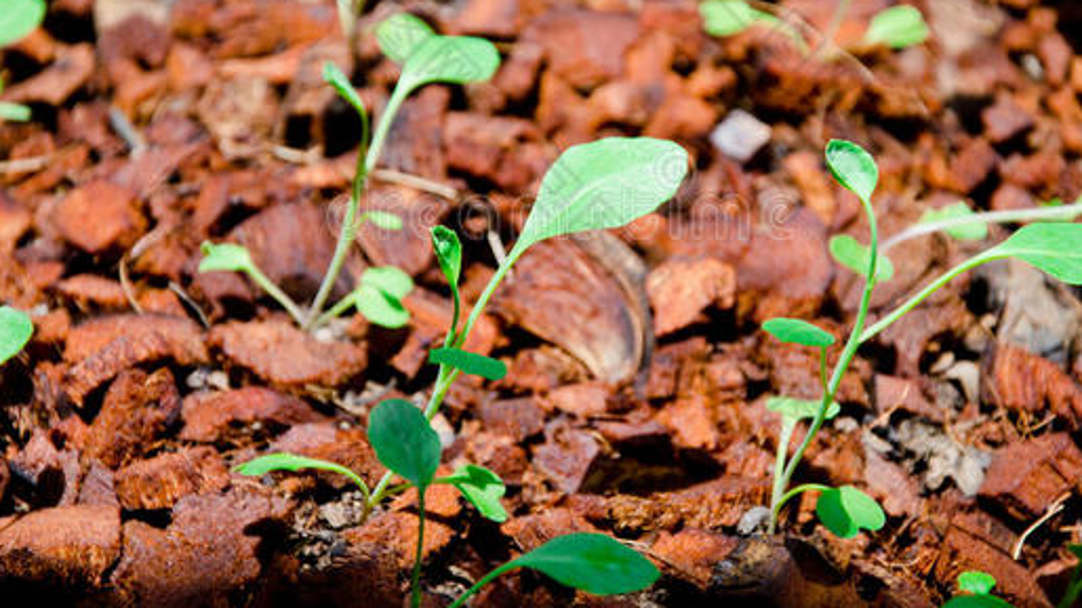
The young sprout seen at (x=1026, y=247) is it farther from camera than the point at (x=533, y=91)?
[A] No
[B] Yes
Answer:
A
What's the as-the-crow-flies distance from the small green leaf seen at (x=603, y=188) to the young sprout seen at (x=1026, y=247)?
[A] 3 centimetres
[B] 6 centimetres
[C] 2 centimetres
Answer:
B
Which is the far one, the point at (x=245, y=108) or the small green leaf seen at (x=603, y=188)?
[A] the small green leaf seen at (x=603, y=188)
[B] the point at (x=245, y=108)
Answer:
B
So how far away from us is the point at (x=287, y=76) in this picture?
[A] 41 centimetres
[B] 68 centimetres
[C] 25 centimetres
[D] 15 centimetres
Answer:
C
